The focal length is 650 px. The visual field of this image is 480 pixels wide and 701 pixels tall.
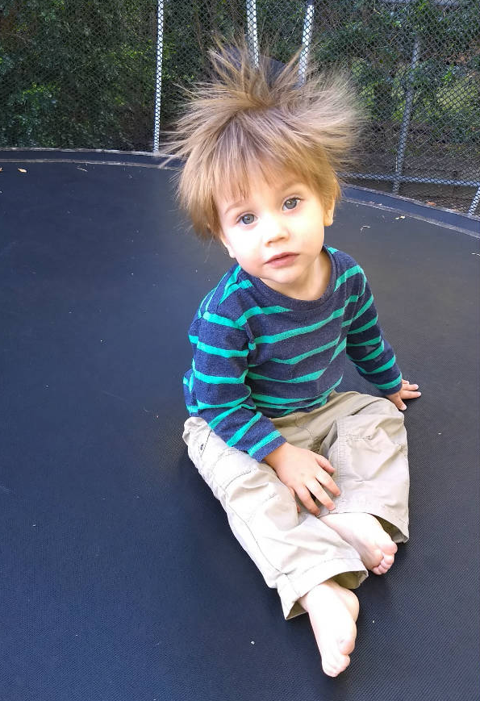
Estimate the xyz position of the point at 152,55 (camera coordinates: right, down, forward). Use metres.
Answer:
(-0.38, -1.27, 2.80)

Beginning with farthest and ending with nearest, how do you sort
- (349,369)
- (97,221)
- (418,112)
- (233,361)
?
(418,112) → (97,221) → (349,369) → (233,361)

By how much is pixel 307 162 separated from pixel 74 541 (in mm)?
633

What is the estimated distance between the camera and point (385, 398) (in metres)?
1.17

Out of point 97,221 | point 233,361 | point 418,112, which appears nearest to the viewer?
point 233,361

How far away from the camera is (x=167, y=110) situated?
2945 mm

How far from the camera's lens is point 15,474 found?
3.52ft

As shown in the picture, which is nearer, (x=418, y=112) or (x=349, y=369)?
(x=349, y=369)

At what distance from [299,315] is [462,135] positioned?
1.97m

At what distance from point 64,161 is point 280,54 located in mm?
966

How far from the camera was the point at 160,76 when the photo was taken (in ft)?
8.86

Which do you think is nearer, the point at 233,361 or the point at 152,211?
the point at 233,361

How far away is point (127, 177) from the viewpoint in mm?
2396

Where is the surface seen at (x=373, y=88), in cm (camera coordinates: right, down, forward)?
(54, -107, 264)

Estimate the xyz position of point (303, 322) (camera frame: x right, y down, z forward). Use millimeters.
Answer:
(94, -41, 954)

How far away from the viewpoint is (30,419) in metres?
1.20

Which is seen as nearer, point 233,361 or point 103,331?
point 233,361

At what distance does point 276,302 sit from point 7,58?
2.25 metres

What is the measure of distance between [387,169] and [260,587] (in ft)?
7.37

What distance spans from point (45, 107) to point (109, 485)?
7.19ft

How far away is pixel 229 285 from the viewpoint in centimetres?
94

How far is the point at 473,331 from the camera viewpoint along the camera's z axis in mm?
1478

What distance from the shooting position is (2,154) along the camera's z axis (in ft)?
8.38
